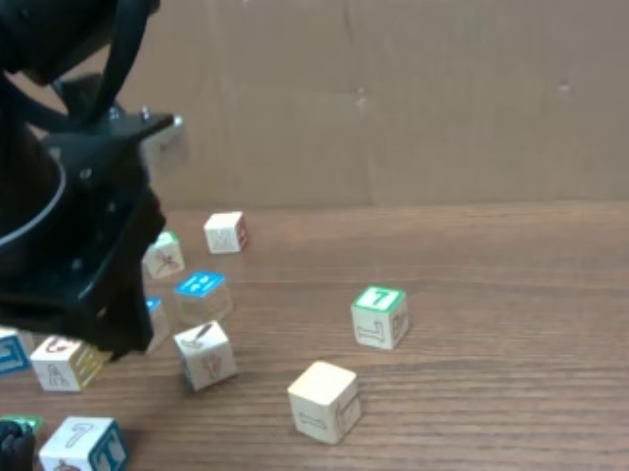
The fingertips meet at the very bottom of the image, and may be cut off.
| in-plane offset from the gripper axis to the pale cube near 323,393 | left 2.3 centimeters, down 15.4 centimeters |
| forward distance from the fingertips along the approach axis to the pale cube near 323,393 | 20.5 centimeters |
